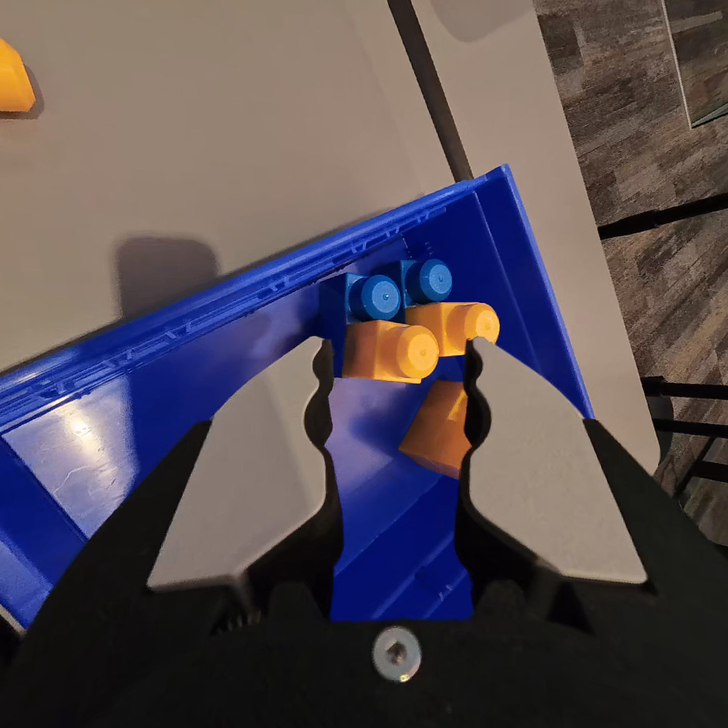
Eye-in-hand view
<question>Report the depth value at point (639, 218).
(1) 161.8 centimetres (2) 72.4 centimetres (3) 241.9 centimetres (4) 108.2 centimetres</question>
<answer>2</answer>
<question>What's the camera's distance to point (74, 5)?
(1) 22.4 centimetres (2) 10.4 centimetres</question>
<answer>1</answer>
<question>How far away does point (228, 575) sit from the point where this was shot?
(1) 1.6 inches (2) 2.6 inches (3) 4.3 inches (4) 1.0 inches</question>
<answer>2</answer>
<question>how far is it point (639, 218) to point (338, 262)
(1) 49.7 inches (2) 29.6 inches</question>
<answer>2</answer>
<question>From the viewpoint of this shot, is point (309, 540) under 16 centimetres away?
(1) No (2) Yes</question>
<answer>2</answer>
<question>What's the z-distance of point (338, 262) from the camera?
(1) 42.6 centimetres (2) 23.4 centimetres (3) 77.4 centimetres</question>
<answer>2</answer>
